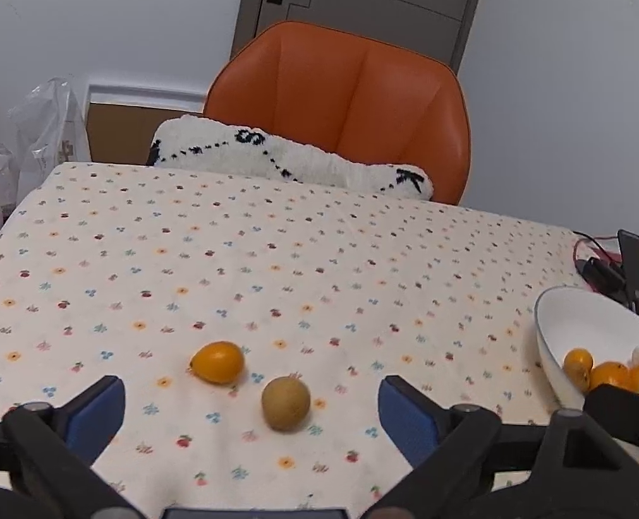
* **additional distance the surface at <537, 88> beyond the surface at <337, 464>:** 109.8 cm
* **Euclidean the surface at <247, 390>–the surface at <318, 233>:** 20.4 cm
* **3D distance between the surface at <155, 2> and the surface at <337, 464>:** 157.8 cm
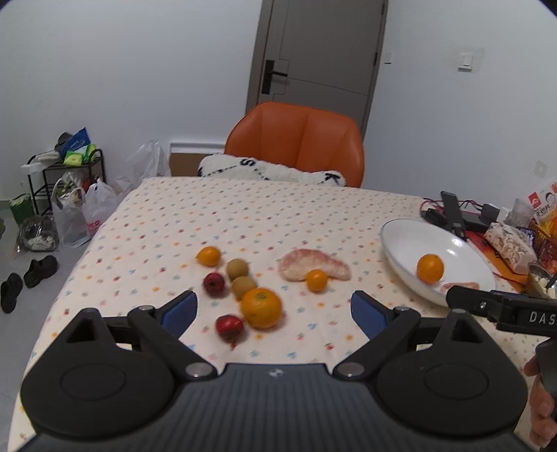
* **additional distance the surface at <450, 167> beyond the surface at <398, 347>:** 93.4 cm
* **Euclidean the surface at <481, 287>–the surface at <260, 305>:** 32.7 cm
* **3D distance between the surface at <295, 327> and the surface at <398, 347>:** 17.6 cm
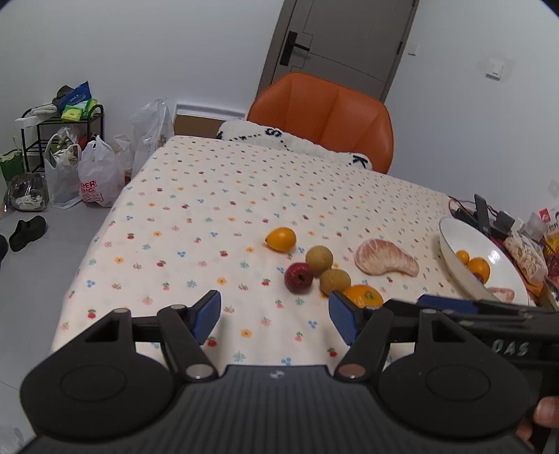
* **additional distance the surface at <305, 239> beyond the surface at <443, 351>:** 21.8 cm
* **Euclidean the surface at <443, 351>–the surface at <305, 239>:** 22.0 cm
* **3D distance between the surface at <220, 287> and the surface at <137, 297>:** 6.6 cm
